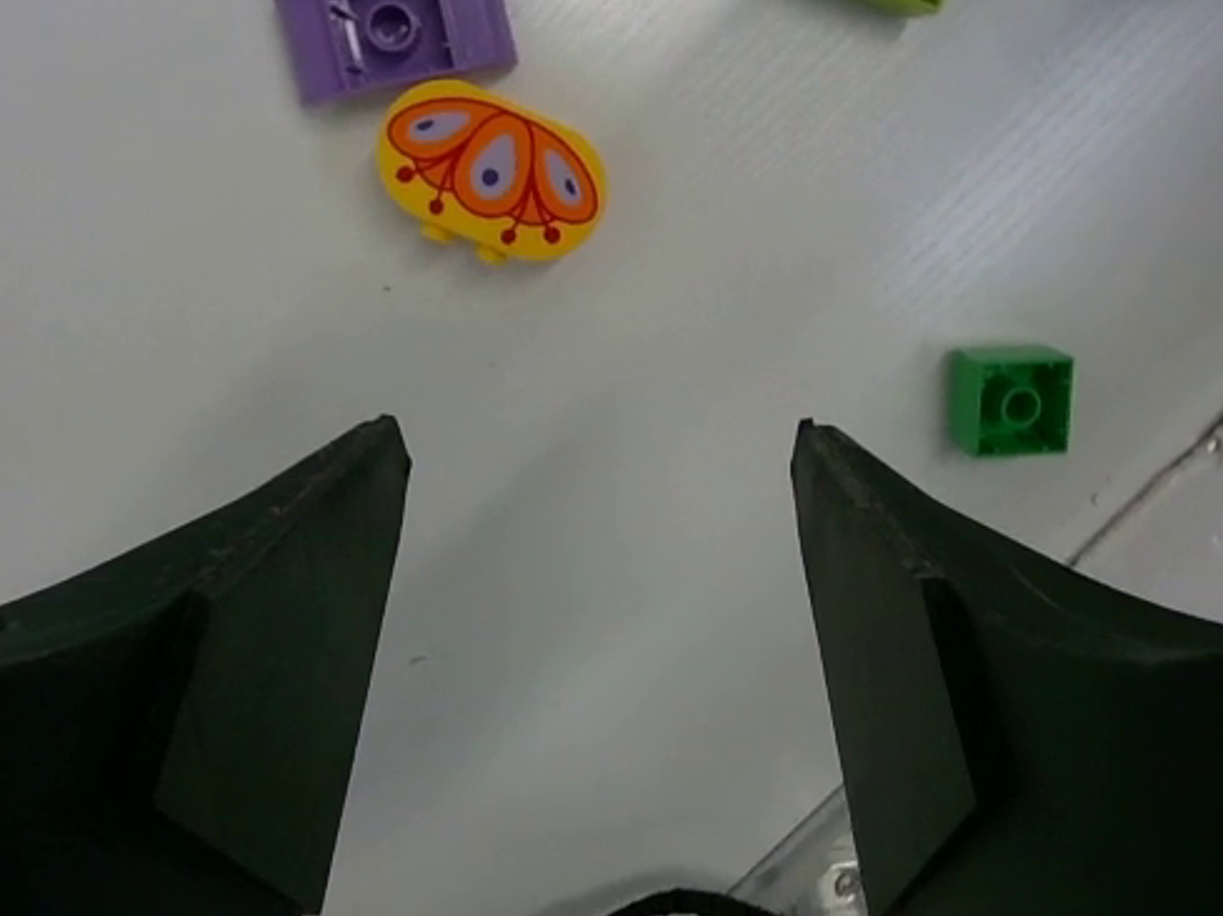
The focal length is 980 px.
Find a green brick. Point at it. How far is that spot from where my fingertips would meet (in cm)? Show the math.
Where the fingertips would meet: pixel (595, 444), depth ≈ 14.9 cm
Green brick: pixel (1011, 394), depth ≈ 30.4 cm
Forward = object depth − fingertip depth = 30.4 − 14.9 = 15.5 cm
Right of the fingertips ≈ 12.2 cm
Down from the fingertips ≈ 0.4 cm
Distance = √(forward² + right² + down²) = √(15.5² + 12.2² + 0.4²) = 19.7 cm
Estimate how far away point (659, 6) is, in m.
0.29
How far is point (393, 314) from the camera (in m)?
0.30
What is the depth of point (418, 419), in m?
0.31
